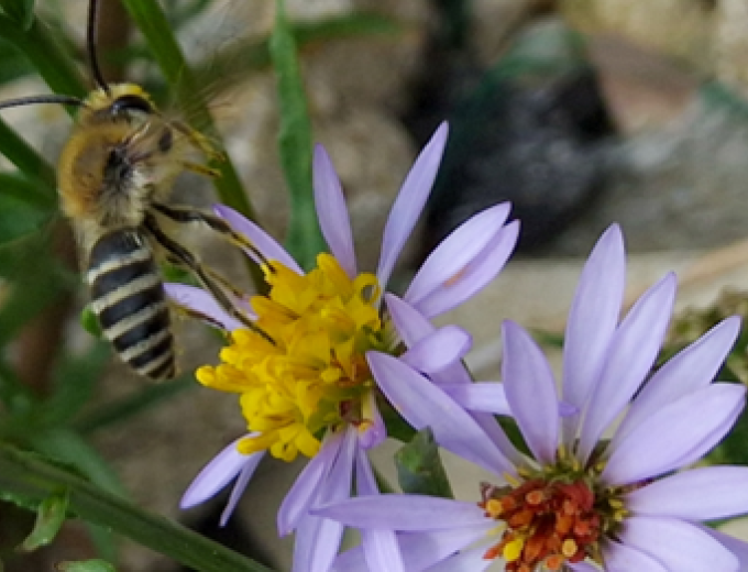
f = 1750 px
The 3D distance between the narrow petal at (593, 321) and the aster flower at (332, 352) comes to 20 millimetres.
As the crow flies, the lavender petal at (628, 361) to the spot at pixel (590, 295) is 4 millimetres.
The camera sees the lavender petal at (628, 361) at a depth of 101 millimetres.
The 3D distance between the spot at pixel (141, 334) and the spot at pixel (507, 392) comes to 31 millimetres.
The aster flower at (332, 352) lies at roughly 114 millimetres from the camera.
